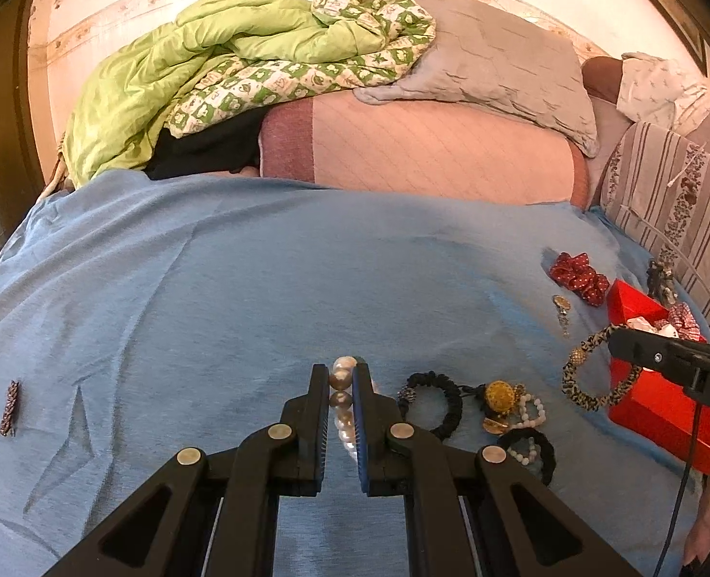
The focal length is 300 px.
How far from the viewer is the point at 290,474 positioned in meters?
0.07

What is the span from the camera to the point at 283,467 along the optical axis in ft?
0.22

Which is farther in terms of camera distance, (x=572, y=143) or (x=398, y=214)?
(x=572, y=143)

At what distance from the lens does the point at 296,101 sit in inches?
18.35

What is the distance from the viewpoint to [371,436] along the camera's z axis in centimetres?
7.8

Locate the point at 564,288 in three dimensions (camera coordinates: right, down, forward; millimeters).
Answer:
(285, -3, 329)

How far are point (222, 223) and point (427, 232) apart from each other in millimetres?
279

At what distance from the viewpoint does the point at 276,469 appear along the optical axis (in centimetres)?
6.7

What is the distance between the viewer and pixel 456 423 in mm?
185

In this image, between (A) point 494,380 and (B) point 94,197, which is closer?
(A) point 494,380

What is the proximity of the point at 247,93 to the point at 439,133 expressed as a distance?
0.36m

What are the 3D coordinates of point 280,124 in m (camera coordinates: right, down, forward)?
(-0.134, -0.303, 0.475)

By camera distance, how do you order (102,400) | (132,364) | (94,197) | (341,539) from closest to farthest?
(341,539), (102,400), (132,364), (94,197)

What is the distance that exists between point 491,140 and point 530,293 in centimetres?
37.7

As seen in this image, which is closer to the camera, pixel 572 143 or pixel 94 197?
pixel 94 197

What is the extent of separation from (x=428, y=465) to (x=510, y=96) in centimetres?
69.1

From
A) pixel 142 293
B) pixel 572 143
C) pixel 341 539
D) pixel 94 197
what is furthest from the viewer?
pixel 572 143

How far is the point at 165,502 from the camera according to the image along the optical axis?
48mm

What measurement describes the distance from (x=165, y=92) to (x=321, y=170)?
1.173 feet

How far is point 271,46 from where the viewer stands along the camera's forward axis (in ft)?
1.31

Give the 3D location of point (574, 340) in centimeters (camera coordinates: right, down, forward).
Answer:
(24.5, 5.5, 26.1)

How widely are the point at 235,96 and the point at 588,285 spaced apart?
632 millimetres

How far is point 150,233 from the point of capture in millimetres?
321
